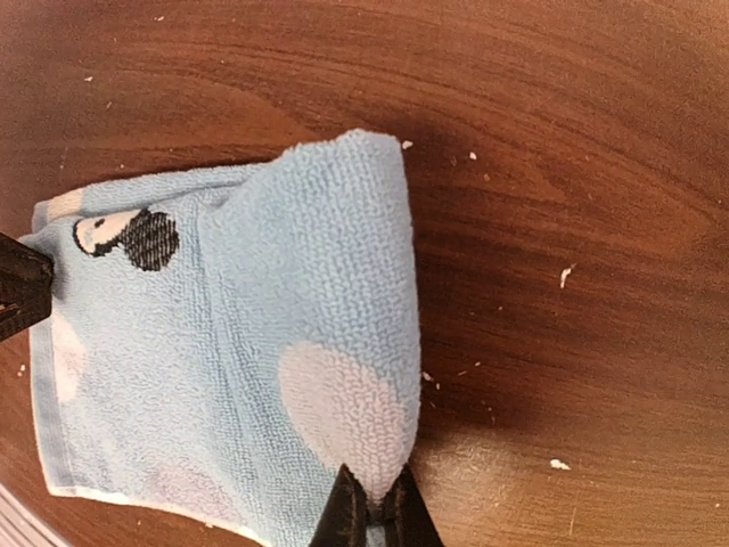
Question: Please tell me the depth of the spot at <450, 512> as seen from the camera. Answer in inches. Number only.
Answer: 4.8

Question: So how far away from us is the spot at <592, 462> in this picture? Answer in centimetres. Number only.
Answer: 11.5

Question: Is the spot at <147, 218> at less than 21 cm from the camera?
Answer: Yes.

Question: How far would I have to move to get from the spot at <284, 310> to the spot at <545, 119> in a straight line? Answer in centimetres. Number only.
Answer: 10.2

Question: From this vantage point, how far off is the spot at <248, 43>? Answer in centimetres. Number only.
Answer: 12.7

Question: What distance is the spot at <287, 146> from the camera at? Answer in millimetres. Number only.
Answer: 125

